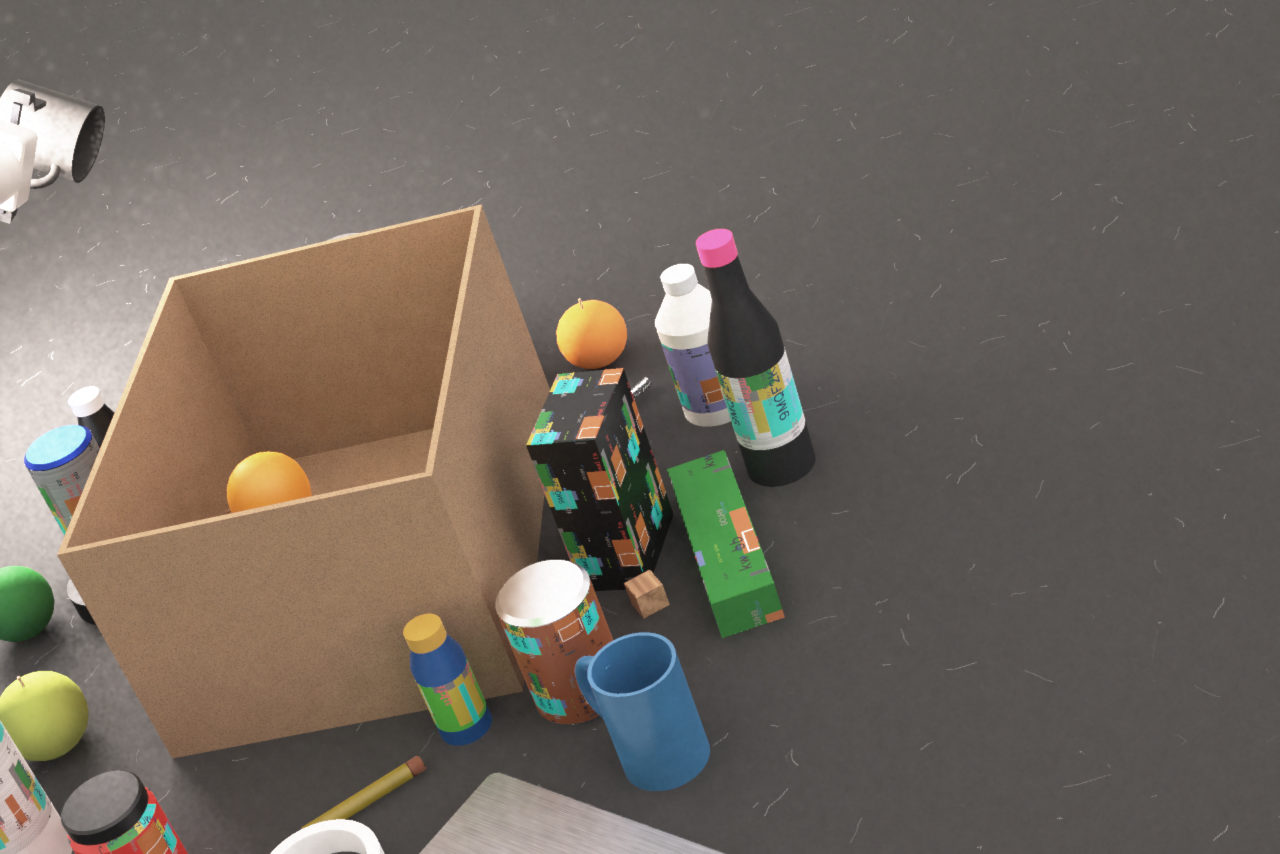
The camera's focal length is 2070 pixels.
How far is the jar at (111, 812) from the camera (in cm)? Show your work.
True span ~ 7.3 cm
Edge pixels: (61, 812), (163, 812)
Apparent span = 163 - 61 = 102 px
Distance from the camera = focal length * true span / apparent span = 2070 * 7.3 / 102 = 148.1 cm
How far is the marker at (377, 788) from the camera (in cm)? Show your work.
True span ~ 8.3 cm
Edge pixels: (328, 820), (422, 761)
Apparent span = sqrt((422 - 328)**2 + (820 - 761)**2) = 111 px
Distance from the camera = focal length * true span / apparent span = 2070 * 8.3 / 111 = 154.8 cm
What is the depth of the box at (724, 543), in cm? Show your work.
True span ~ 5.2 cm
Edge pixels: (694, 554), (755, 533)
Apparent span = sqrt((755 - 694)**2 + (554 - 533)**2) = 65 px
Distance from the camera = focal length * true span / apparent span = 2070 * 5.2 / 65 = 165.6 cm
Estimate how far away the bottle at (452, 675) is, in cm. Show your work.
True span ~ 4.1 cm
Edge pixels: (420, 690), (470, 668)
Apparent span = sqrt((470 - 420)**2 + (690 - 668)**2) = 55 px
Distance from the camera = focal length * true span / apparent span = 2070 * 4.1 / 55 = 154.3 cm
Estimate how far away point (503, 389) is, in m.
1.774
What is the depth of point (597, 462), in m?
1.620
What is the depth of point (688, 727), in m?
1.485
